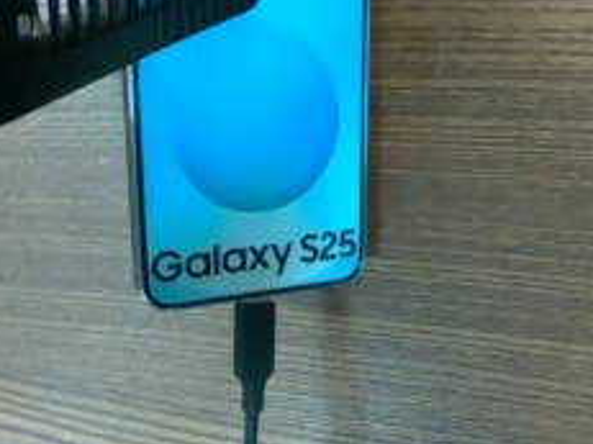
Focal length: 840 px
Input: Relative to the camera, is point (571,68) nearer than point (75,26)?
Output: No
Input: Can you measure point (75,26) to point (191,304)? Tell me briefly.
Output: Close to 9.1 centimeters.
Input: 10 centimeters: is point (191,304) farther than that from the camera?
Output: Yes
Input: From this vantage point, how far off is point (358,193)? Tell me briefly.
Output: Looks like 24.1 centimeters.
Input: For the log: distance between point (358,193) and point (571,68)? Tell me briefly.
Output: Looks like 6.9 centimeters.
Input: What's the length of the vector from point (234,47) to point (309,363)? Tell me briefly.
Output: roughly 11.1 centimeters
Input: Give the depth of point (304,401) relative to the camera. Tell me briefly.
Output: Looks like 28.3 centimeters.
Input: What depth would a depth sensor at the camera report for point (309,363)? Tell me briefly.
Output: It's roughly 27.9 centimeters from the lens.
